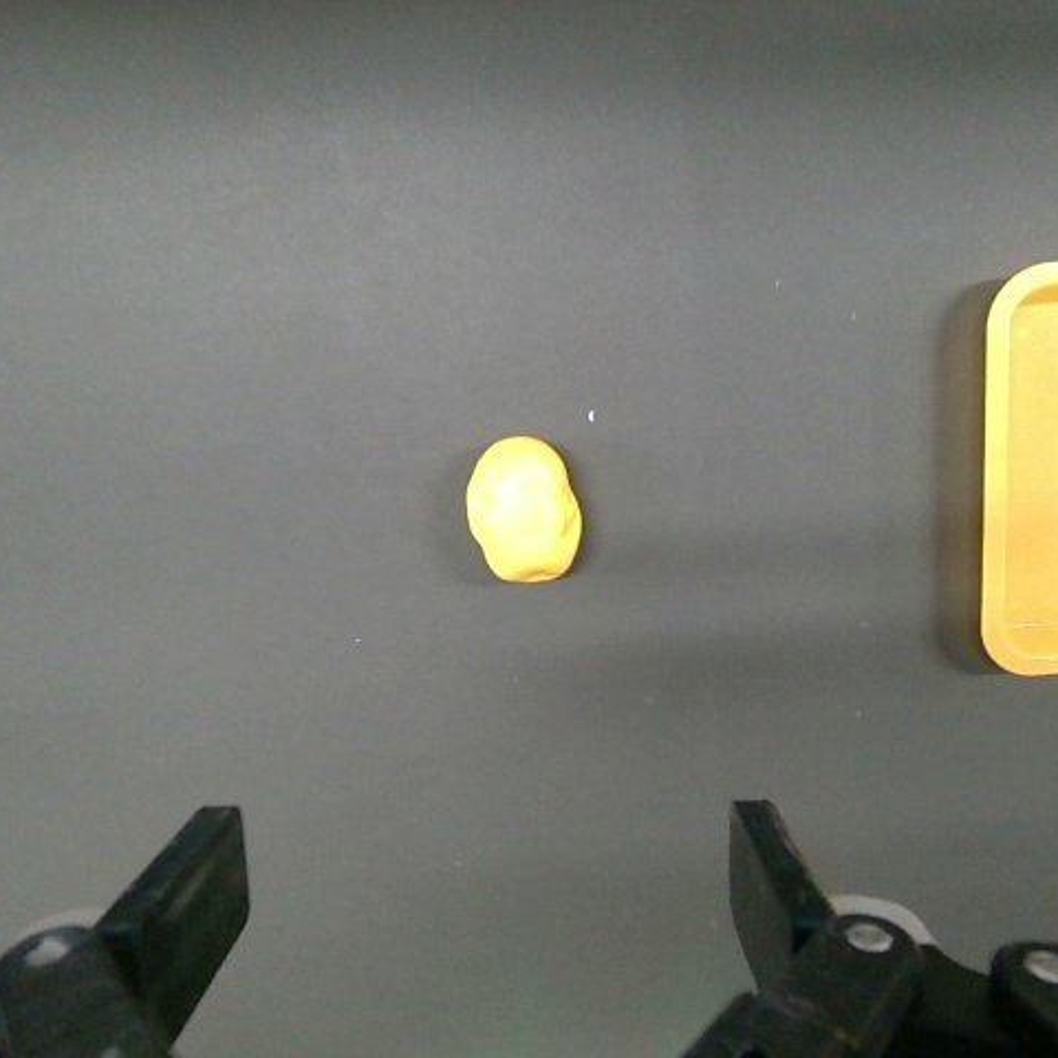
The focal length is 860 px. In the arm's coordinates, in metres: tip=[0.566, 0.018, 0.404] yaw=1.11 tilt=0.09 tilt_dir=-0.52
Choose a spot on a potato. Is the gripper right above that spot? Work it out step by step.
Potato: pixel (527, 508)
Where the gripper would land: (531, 534)
Offset right in the picture ≈ -0.002 m
Offset up in the picture ≈ 0.017 m
Picture right, in the arm's axes = (cos(yaw), sin(yaw)) = (cos(1.11), sin(1.11)) = (0.445, 0.896)
Picture up, in the arm's axes = (-sin(yaw), cos(yaw)) = (-0.896, 0.445)
Move = offset right * picture right + offset up * picture up = -0.002 * (0.445, 0.896) + 0.017 * (-0.896, 0.445) = (-0.016, 0.006) m
Goal = tip + move = (0.566, 0.018) + (-0.016, 0.006) = (0.550, 0.024) m
Distance to move = sqrt((-0.016)^2 + 0.006^2) = 0.017 m
Lined up (within 0.02 m)? 0.017 < 0.02, so yes
